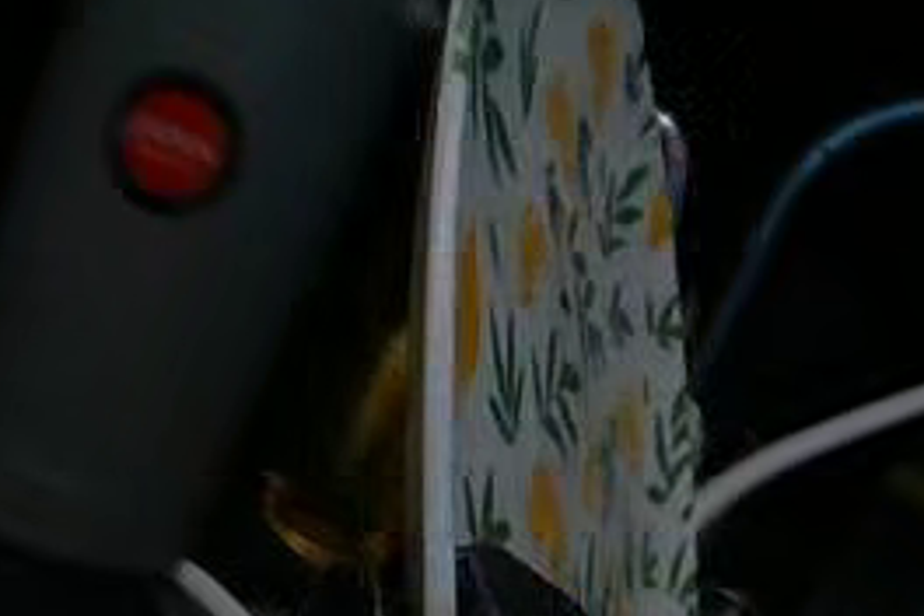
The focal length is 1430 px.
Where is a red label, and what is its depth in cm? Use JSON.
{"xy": [180, 141], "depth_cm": 46.9}
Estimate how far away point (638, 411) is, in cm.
21.9
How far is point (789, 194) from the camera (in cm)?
65.2
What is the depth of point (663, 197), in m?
0.224
